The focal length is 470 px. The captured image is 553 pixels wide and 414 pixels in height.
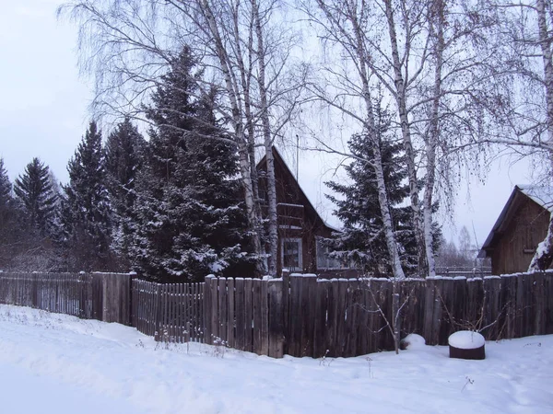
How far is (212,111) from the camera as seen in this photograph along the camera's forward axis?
15.3 metres

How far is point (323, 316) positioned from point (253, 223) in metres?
5.73

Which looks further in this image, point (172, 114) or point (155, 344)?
point (172, 114)

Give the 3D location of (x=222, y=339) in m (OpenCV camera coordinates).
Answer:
(-1.06, 2.61, 9.30)

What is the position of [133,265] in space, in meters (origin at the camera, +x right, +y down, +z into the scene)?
(-4.80, 1.96, 15.79)

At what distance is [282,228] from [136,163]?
1191 centimetres

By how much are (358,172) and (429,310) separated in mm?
11237

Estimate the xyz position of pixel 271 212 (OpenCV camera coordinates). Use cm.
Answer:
(-16, 16, 1459)

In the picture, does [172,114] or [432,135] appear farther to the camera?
[172,114]

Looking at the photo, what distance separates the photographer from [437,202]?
14805 millimetres

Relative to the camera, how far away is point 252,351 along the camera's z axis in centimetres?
870

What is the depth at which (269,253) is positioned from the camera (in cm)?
1544

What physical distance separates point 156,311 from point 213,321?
7.91 feet

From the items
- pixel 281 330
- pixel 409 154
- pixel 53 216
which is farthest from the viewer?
pixel 53 216

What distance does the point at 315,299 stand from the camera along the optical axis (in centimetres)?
842

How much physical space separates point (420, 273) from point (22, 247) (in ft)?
104

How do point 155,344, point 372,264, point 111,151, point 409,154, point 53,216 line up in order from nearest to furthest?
1. point 155,344
2. point 409,154
3. point 372,264
4. point 111,151
5. point 53,216

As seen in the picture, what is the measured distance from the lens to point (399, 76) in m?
12.7

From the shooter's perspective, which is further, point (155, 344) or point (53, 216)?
point (53, 216)

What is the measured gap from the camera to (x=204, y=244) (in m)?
13.7

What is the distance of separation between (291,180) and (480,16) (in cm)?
1237

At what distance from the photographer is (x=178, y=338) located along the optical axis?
410 inches

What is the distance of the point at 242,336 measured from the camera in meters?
8.89
